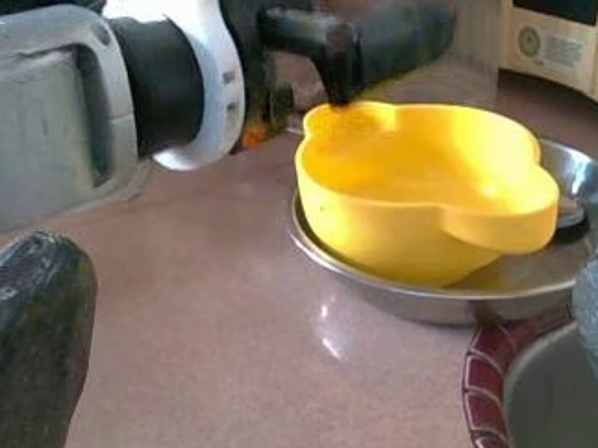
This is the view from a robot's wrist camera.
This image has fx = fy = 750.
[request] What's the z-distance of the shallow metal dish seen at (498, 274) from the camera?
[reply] About 335 millimeters
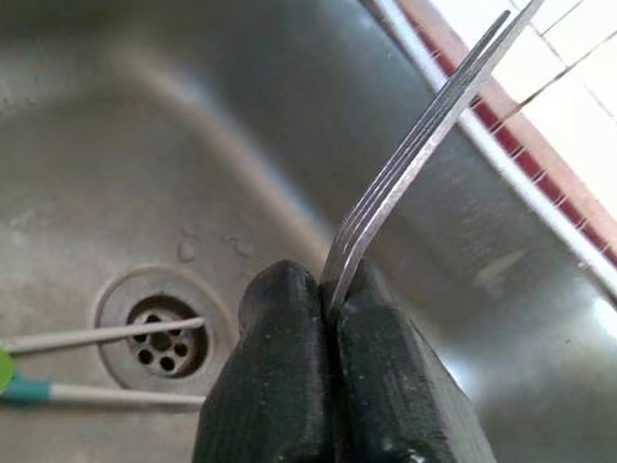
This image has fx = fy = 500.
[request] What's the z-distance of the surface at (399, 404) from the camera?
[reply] About 59 millimeters
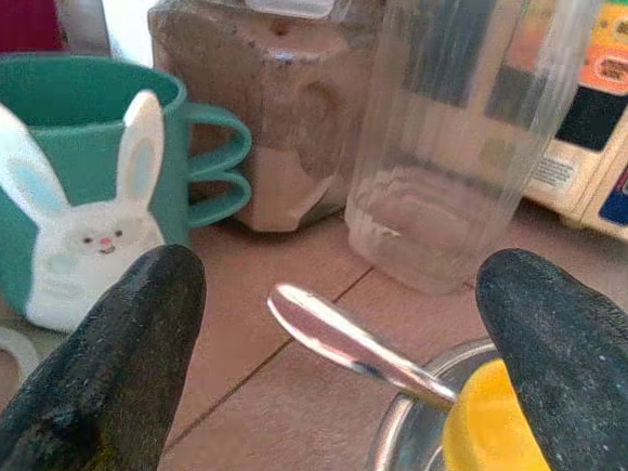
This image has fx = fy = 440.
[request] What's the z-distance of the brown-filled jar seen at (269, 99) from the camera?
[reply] About 192 millimeters
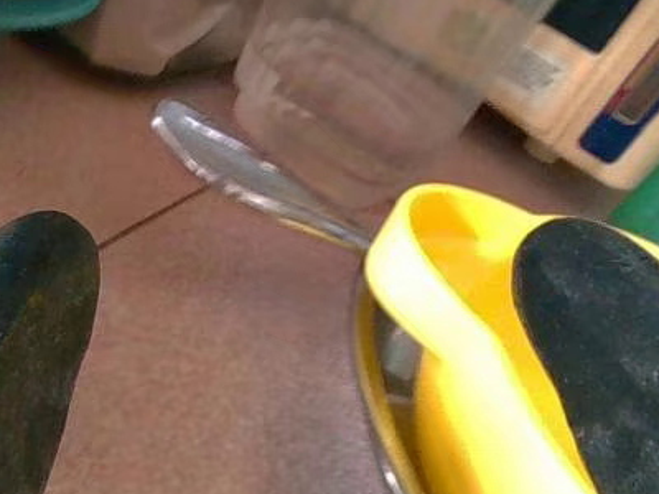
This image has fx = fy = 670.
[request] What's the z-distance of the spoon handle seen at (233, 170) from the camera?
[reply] About 233 millimeters
